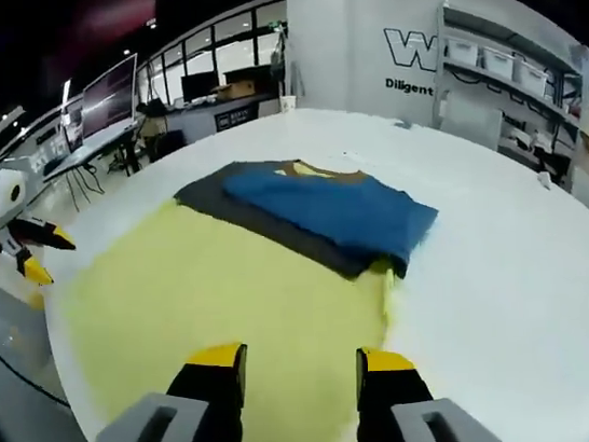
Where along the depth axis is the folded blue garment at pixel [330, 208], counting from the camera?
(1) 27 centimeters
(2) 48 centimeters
(1)

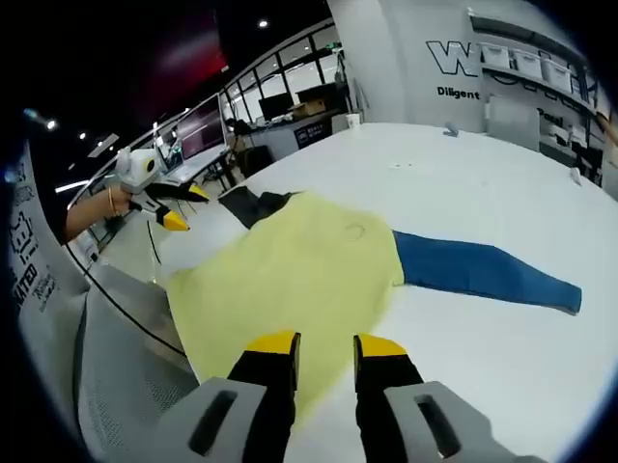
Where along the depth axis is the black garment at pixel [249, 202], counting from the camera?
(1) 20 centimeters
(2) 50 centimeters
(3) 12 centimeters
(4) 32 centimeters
(2)

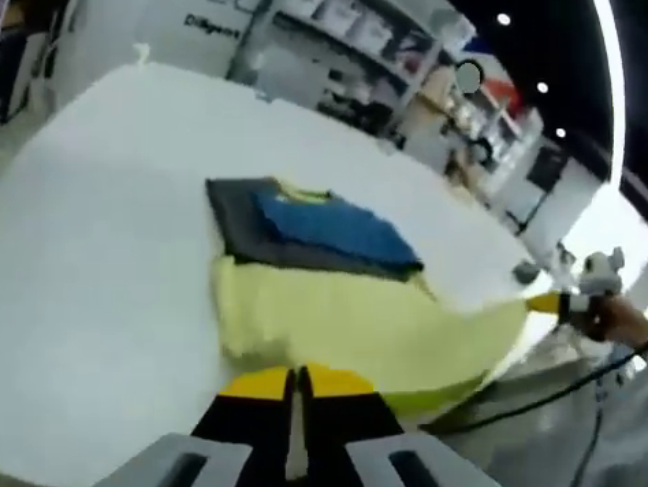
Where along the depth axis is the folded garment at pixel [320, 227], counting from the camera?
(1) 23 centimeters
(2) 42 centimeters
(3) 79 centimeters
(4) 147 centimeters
(2)

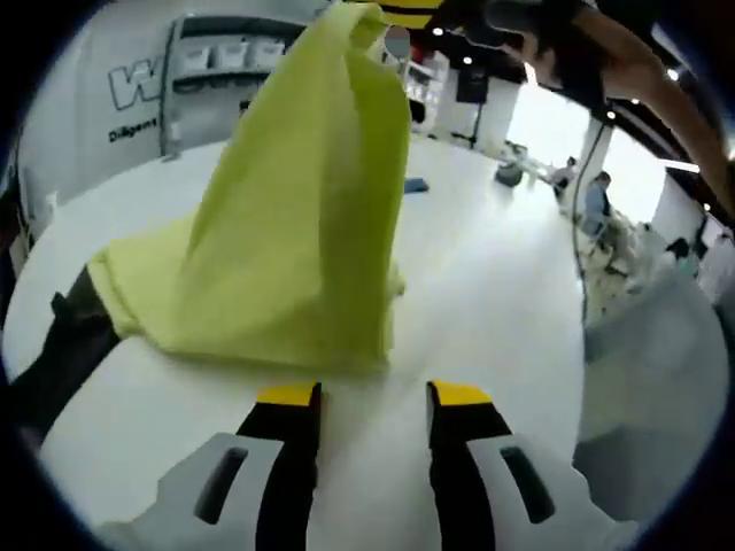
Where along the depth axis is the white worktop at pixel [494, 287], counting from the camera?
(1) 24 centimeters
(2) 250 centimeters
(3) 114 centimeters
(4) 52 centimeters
(1)

